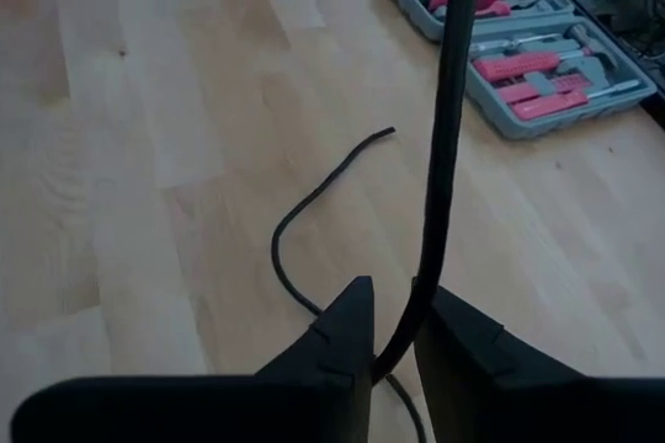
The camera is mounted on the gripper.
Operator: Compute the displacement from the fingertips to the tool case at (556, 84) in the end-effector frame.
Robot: Roughly 18.1 cm right, 4.8 cm up and 30.8 cm forward.
